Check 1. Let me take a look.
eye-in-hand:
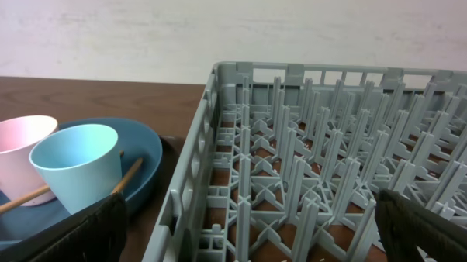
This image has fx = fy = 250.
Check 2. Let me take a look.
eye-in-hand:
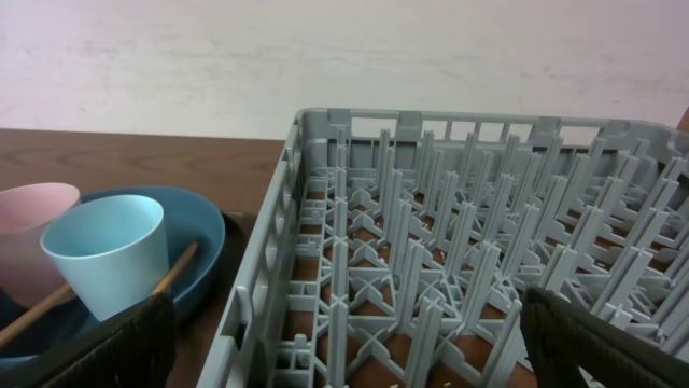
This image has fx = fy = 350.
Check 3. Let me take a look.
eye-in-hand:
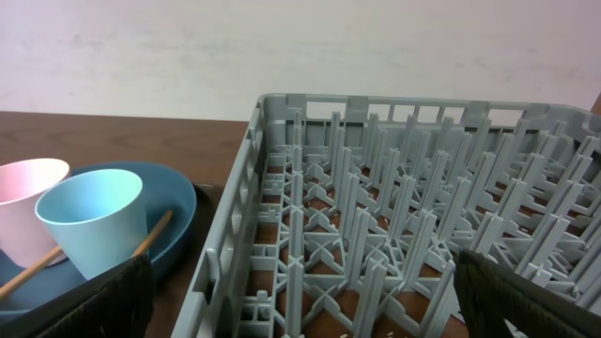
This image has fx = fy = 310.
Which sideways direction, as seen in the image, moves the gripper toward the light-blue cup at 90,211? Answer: left
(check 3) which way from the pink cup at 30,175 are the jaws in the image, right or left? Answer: right
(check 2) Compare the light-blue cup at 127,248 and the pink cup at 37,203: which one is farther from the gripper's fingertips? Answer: pink cup
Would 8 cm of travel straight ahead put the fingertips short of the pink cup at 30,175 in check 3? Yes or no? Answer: yes
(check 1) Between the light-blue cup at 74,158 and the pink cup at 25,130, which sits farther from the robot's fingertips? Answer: pink cup
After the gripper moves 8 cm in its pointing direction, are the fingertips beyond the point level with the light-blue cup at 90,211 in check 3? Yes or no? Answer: no
